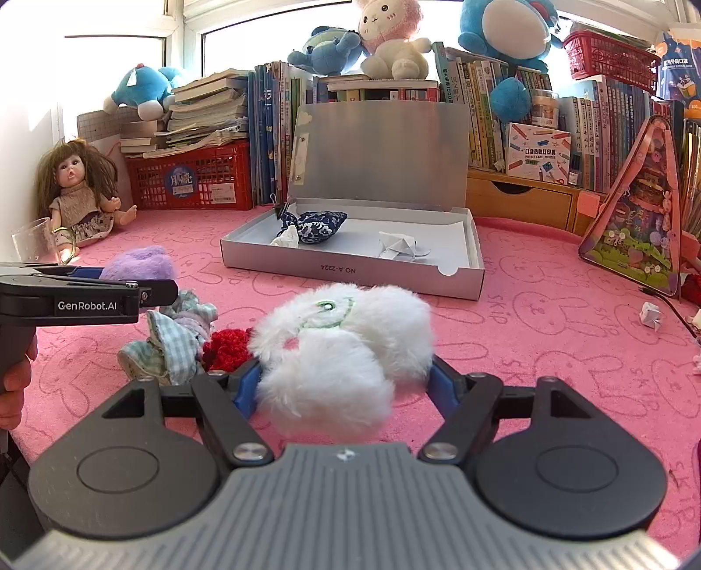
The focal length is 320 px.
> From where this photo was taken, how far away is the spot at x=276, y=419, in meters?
The spot at x=276, y=419 sits about 0.10 m away.
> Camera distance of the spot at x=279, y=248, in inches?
Roughly 14 in from the viewpoint.
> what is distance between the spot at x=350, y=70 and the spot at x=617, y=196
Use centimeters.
About 55 cm.
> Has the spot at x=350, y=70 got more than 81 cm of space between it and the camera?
Nope.
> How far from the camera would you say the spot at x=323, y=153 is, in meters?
About 0.56 m.
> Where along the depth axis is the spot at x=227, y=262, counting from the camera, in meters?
It's roughly 0.38 m from the lens.
